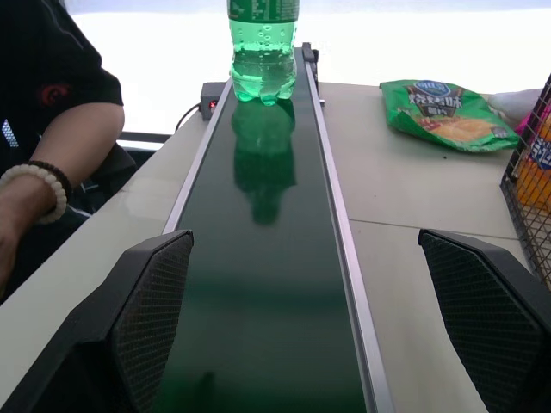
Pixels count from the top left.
Prompt: What's the camera depth reading for the point at (x=109, y=83)? Measure in inches. Digits only.
Response: 20.6

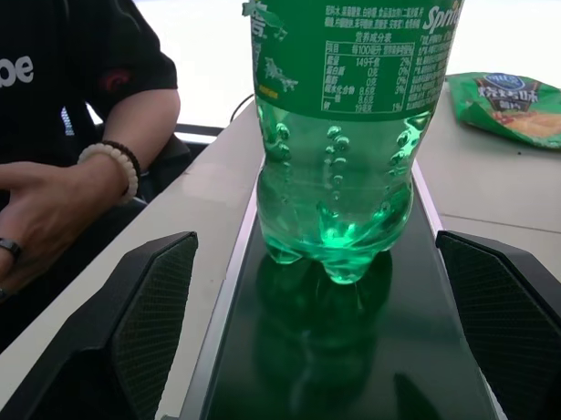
Prompt: What's the camera depth reading for the point at (x=481, y=316)? Measure in inches. Digits only.
Response: 3.2

